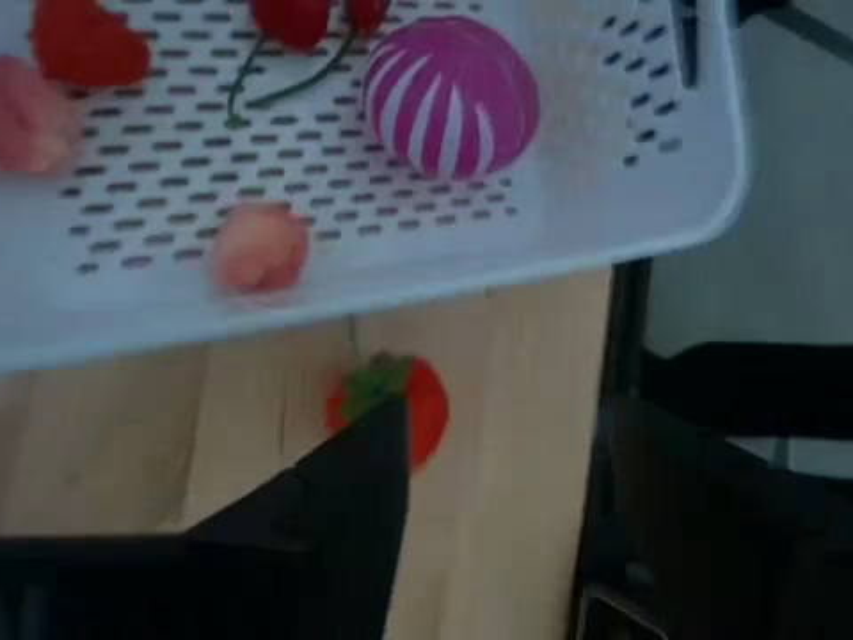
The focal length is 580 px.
> How far left/right must the TCP travel to sit in line with the strawberry located at (425, 406)? A rough figure will do. Don't use digits.
left by two centimetres
> how far should the hand go to the side and up or down to be in front of the purple ball located at (450, 96)
A rough figure will do. Don't use digits.
left by one centimetre; up by six centimetres
> Along the approach direction, how far is the purple ball located at (450, 96) past the fingertips? A rough figure will do. Don't use digits.
eight centimetres
> If the gripper moves 10 centimetres in the direction it points, is it still short of the strawberry located at (425, 406), or not?
no
